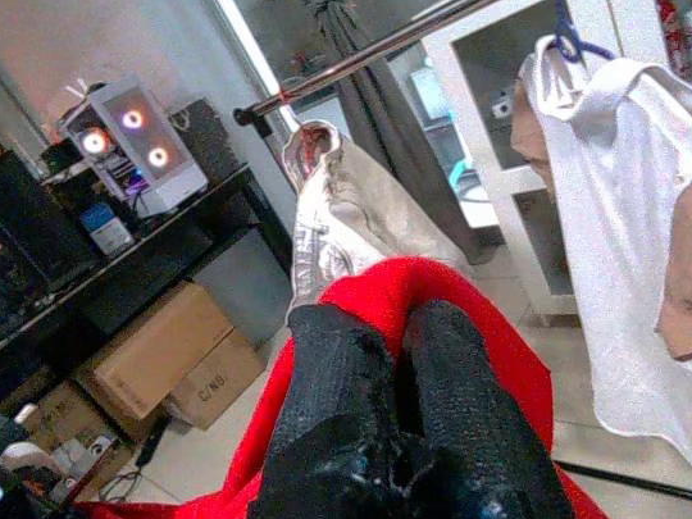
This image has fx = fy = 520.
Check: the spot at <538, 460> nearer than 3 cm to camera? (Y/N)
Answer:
N
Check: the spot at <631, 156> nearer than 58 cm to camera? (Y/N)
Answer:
Y
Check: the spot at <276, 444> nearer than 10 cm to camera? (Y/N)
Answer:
Y
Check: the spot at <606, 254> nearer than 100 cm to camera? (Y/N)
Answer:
Y
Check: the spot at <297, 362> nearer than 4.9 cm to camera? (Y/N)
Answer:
N
